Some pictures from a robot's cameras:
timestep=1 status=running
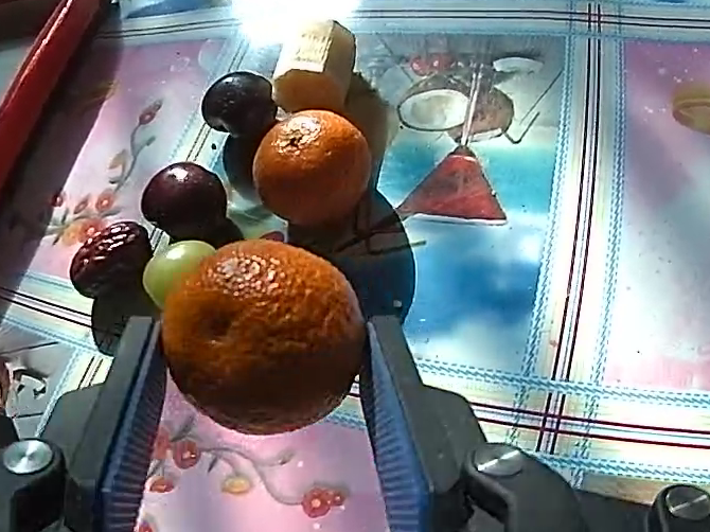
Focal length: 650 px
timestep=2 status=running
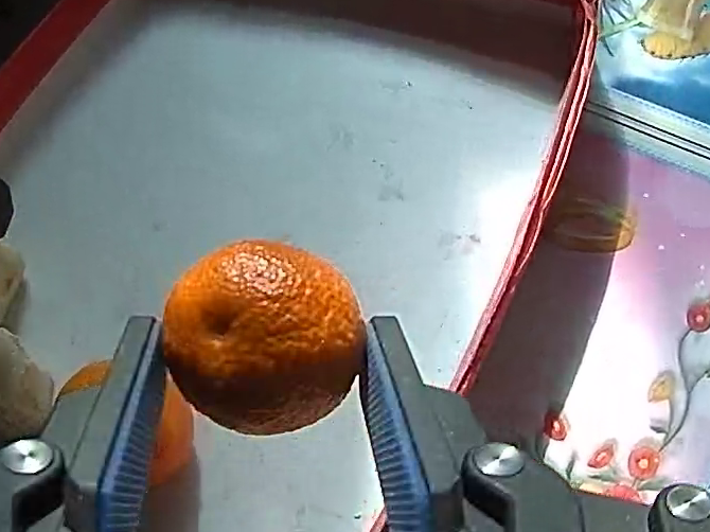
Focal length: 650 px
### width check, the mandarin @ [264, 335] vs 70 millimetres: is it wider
No.

